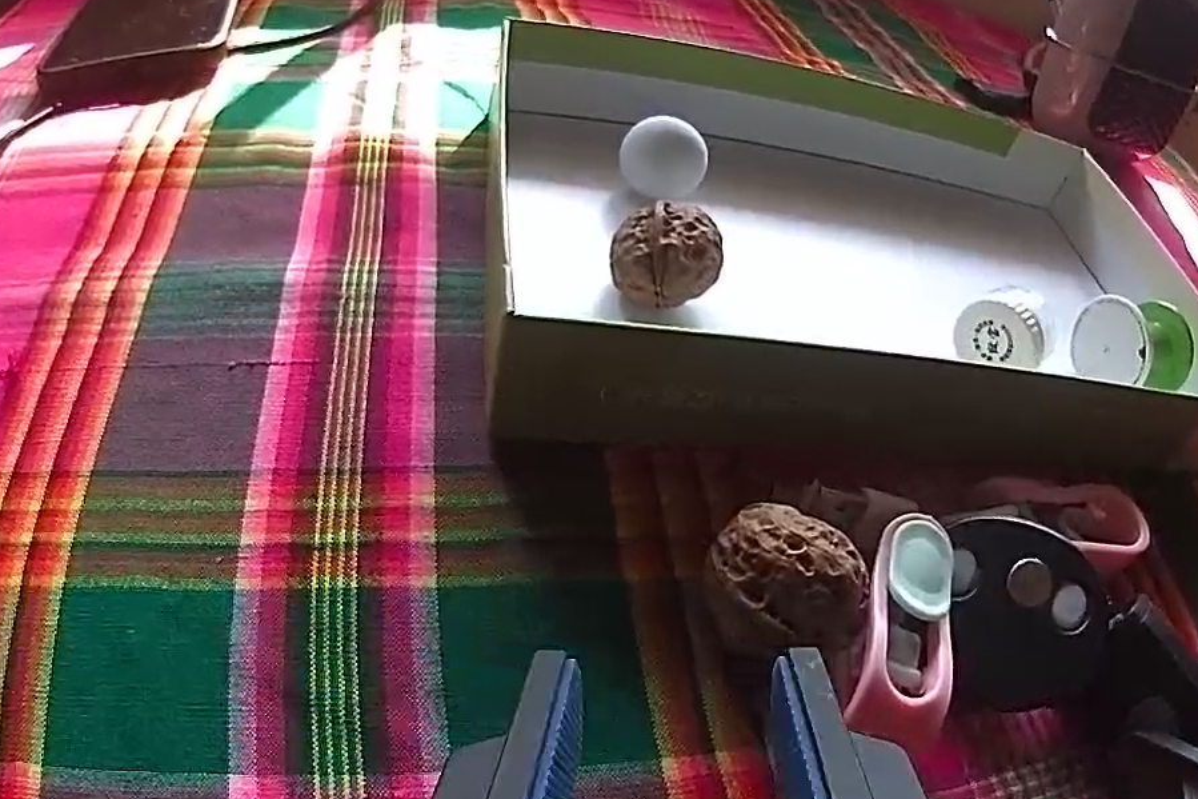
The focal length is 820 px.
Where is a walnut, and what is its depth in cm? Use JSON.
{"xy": [669, 247], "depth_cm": 19.3}
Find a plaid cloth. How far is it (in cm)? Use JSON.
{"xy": [99, 536], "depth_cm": 13.3}
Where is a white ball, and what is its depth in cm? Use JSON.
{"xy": [661, 151], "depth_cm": 22.9}
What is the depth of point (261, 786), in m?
0.12
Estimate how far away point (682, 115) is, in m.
0.27
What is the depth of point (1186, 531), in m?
0.22
